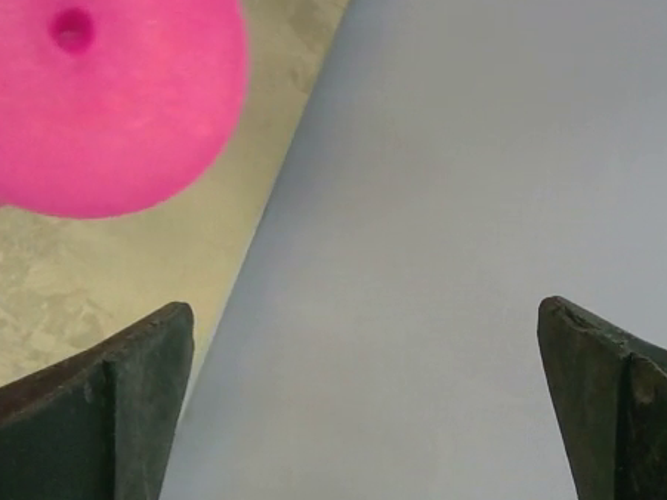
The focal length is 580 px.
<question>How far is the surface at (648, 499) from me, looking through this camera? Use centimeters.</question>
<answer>8.9 centimeters</answer>
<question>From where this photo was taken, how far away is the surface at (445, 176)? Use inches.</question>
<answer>18.1 inches</answer>
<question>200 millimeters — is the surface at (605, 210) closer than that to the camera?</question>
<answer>no</answer>
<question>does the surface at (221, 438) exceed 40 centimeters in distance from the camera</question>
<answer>yes</answer>
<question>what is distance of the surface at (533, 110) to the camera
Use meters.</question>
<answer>0.432 meters</answer>
